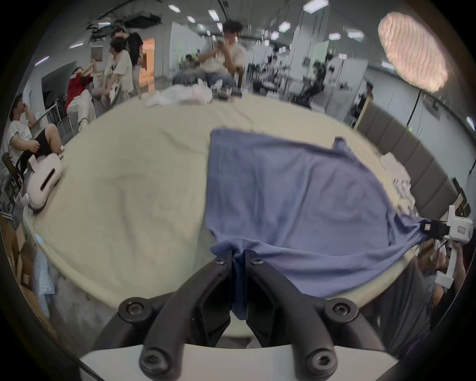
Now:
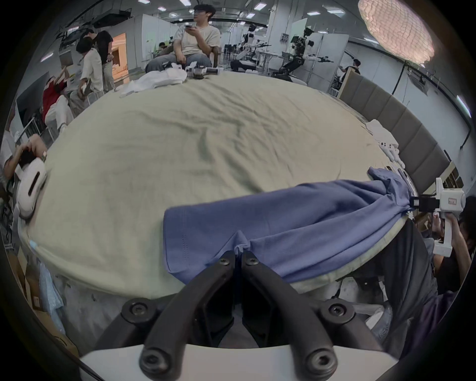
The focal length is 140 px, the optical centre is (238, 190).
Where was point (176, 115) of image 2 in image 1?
[199, 141]
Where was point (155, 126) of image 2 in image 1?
[177, 149]
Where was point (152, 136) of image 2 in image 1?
[174, 160]
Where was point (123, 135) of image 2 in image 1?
[146, 151]
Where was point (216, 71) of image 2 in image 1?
[240, 94]
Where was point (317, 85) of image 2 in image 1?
[335, 113]
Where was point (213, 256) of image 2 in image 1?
hidden
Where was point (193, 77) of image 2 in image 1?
[218, 97]
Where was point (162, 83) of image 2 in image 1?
[187, 100]
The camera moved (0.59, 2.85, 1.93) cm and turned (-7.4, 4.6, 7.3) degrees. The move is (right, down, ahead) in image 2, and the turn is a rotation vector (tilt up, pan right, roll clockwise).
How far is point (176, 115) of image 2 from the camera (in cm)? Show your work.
Match in image 1: (199, 141)
Lens distortion: too large to triangulate
Estimated depth ≈ 28.9 cm
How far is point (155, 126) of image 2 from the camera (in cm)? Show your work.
Match in image 1: (177, 149)
Lens distortion: too large to triangulate
Estimated depth ≈ 25.8 cm
